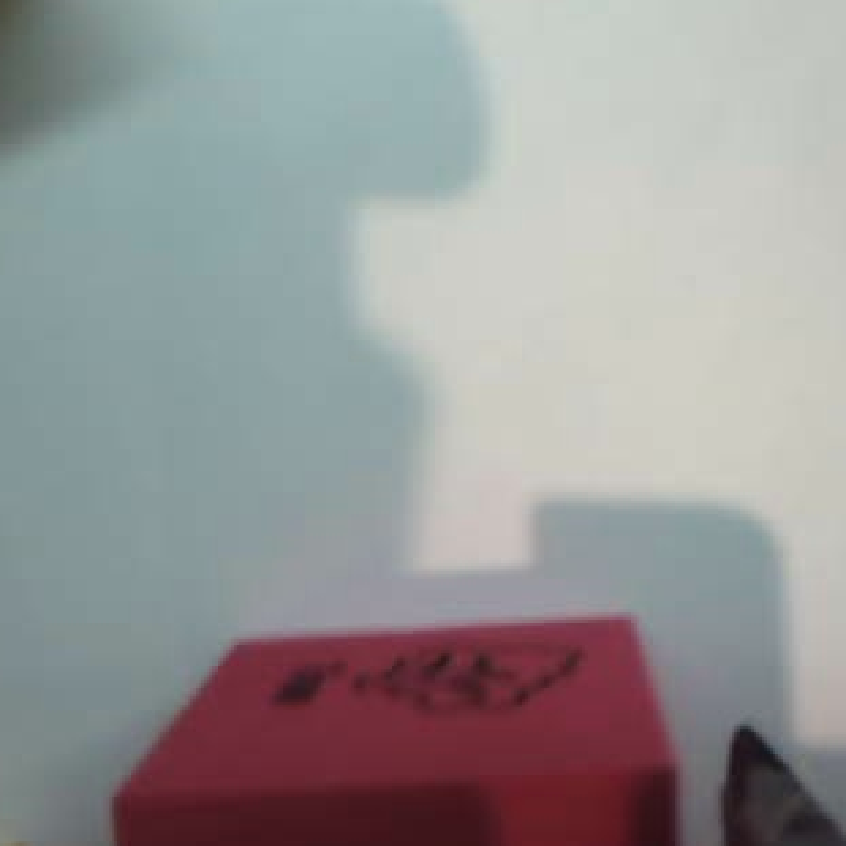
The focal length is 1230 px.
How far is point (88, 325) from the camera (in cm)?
16.0
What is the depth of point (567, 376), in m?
0.157
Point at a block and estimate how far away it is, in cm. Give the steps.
Position in the image: (403, 773)
Endpoints: (134, 771), (675, 771)
Size in the image = 675 − 134 = 541 px
Actual size ≈ 5.0 cm
Distance from the camera = focal length × actual size ÷ size in the image = 1230 × 5.0 ÷ 541 = 11.4 cm
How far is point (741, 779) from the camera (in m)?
0.093
